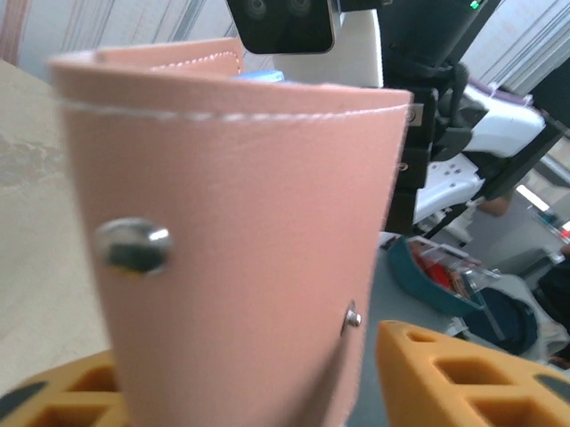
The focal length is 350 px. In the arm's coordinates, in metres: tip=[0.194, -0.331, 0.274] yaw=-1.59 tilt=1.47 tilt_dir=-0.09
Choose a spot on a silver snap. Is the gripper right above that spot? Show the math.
Silver snap: pixel (134, 245)
Where the gripper would land: below the picture
Gap right in the picture ≈ -0.044 m
Gap up in the picture ≈ -0.029 m, after correcting for the viewing angle (in raw pixels, the point is above the landing spot)
Picture right, in the arm's axes = (cos(yaw), sin(yaw)) = (cos(-1.59), sin(-1.59)) = (-0.019, -1.000)
Picture up, in the arm's axes = (-sin(yaw), cos(yaw)) = (1.000, -0.019)
Move = gap right * picture right + gap up * picture up = -0.044 * (-0.019, -1.000) + (-0.029) * (1.000, -0.019) = (-0.028, 0.045) m
New position = tip + move = (0.194, -0.331) + (-0.028, 0.045) = (0.166, -0.286) m
Distance to move = sqrt((-0.028)^2 + 0.045^2) = 0.053 m
Lined up (within 0.02 m)? 0.053 >= 0.02, so no
